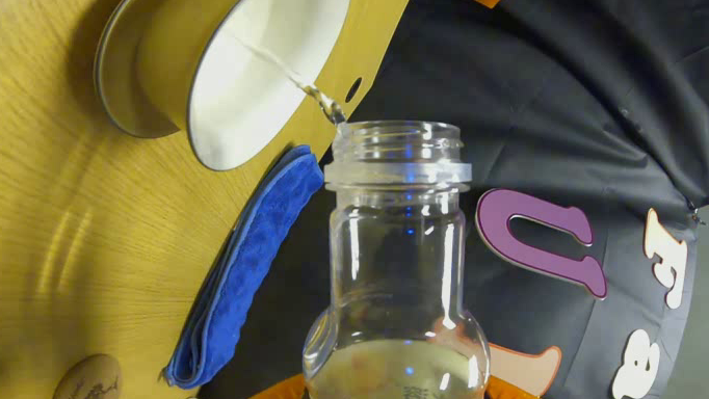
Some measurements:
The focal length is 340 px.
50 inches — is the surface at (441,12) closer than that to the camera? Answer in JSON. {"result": true}
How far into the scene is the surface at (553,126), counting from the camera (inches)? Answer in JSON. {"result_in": 31.3}
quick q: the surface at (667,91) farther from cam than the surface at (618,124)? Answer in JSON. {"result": false}
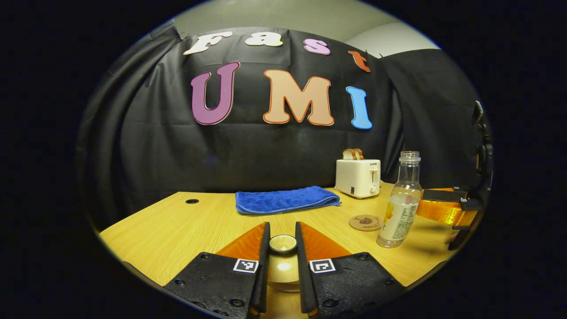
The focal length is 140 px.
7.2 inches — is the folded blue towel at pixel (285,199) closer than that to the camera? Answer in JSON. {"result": false}
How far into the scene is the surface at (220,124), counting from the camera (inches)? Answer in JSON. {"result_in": 21.9}
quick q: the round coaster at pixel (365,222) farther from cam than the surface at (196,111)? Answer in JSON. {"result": false}
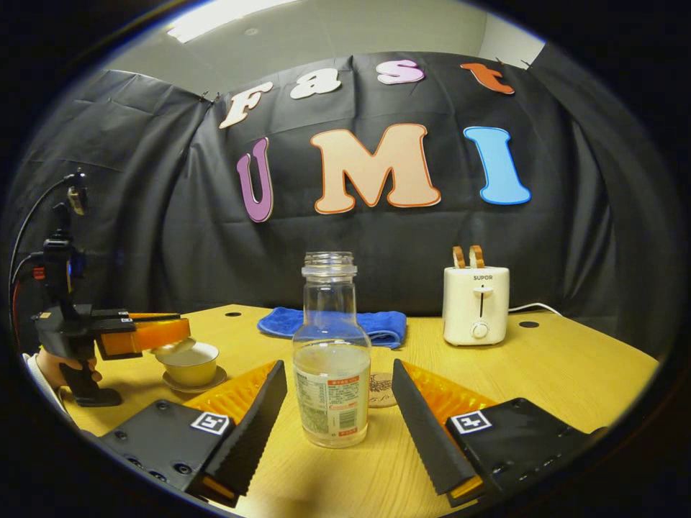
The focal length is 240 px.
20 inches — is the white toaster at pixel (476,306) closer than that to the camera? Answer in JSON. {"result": true}
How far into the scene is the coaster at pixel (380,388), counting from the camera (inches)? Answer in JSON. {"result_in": 9.6}
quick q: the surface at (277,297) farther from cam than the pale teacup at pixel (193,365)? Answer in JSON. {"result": true}
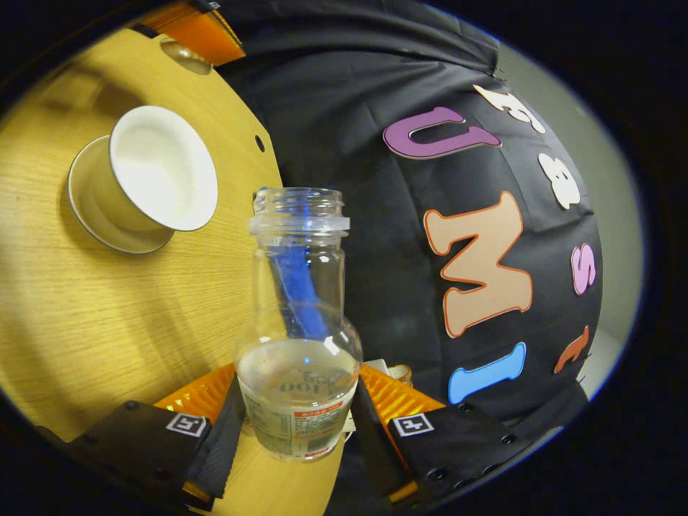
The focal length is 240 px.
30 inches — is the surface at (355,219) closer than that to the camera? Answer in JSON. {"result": true}
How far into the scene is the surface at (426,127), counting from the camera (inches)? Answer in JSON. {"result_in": 22.2}
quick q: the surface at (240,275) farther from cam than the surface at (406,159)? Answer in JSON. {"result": false}
